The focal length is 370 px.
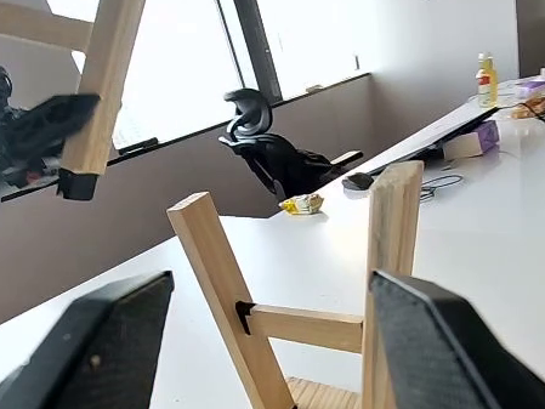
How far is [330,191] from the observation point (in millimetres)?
966

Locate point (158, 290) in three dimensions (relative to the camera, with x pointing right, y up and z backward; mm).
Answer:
(-29, -22, -92)

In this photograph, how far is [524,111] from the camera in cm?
106.5

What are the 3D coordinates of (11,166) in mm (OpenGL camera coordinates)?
(-203, 28, -302)

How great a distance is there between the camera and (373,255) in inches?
6.53

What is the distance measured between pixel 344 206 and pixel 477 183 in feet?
0.868

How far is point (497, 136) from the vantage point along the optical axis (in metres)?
0.914

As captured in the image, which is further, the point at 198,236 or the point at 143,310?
the point at 198,236

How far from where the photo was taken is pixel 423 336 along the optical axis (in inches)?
2.70

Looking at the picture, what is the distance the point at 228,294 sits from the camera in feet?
0.930

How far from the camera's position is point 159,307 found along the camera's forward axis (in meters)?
0.092

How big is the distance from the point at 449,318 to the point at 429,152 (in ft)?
3.158

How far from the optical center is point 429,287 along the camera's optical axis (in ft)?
0.260

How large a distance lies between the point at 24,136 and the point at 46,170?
0.130 ft

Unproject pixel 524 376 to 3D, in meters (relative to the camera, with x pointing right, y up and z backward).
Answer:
(0.041, -0.027, -0.055)

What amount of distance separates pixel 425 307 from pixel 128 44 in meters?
0.338

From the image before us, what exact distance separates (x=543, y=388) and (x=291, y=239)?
2.269 feet

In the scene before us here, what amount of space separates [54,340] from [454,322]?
0.072 m

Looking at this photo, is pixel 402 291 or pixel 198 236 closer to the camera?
pixel 402 291

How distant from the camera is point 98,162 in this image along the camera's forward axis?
33.5cm
